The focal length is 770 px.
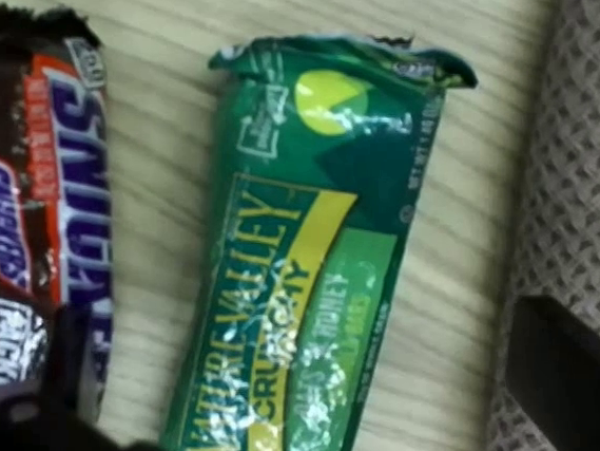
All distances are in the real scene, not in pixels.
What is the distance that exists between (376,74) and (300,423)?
0.074 meters

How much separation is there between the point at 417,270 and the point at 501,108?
0.041 m

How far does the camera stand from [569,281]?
17.7 centimetres

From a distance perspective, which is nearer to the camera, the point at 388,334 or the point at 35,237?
the point at 35,237

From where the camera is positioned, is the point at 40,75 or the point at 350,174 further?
the point at 350,174

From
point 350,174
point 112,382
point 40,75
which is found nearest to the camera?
point 40,75

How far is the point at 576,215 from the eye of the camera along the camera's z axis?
173 millimetres

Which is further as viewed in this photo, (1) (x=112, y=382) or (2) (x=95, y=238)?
(1) (x=112, y=382)

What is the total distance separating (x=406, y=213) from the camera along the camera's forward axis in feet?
0.535

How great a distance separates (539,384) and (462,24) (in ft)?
0.254

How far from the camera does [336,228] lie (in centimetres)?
15.8

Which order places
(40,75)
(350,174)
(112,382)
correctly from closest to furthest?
(40,75)
(350,174)
(112,382)

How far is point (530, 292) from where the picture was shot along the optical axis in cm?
18.1

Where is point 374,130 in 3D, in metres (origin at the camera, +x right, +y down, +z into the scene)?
(0.014, -0.018, 0.155)

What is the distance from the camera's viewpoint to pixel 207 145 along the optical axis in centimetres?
17.3

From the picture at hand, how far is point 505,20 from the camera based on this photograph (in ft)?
0.585

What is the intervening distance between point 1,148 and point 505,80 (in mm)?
111

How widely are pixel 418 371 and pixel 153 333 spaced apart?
66 millimetres

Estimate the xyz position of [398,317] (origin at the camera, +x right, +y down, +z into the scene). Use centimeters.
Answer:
(2.3, 2.2, 19.2)

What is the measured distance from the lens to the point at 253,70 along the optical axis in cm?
15.1

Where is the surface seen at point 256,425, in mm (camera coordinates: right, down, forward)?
(-9, 43, 166)

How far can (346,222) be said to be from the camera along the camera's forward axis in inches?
6.25
